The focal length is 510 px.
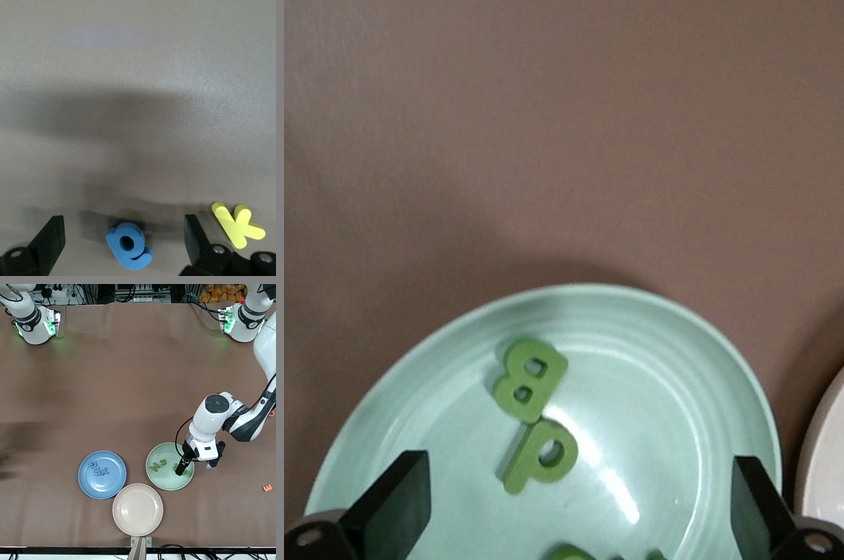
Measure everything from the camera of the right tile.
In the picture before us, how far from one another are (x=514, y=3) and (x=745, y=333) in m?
0.183

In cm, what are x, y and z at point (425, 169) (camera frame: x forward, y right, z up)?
(20.5, -5.3, 4.3)

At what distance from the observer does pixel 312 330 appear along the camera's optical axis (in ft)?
0.647

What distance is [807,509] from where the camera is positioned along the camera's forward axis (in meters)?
0.246

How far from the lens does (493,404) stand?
21.3 cm

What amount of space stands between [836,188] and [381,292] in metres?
0.230

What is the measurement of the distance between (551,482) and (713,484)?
8.3 cm

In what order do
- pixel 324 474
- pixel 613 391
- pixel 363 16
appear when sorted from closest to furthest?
pixel 324 474
pixel 363 16
pixel 613 391

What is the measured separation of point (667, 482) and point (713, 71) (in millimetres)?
196

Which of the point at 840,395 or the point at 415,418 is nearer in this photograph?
the point at 415,418

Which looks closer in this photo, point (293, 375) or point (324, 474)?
point (324, 474)

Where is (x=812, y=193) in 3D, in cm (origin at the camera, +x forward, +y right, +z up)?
(25.7, 13.1, 4.6)

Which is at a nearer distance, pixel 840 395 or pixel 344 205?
pixel 344 205

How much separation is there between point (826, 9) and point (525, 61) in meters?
0.165

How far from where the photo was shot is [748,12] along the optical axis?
0.240 m

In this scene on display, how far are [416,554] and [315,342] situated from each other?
9.2 centimetres

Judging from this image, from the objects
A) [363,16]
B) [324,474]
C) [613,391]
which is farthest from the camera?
[613,391]

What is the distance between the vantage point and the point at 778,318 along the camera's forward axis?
0.256 meters

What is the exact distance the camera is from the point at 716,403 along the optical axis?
0.232 m

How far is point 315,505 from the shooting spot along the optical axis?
175 mm

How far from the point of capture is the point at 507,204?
21.4cm

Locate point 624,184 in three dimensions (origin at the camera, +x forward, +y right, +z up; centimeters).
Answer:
(22.8, 2.7, 4.3)

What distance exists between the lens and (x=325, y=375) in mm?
199
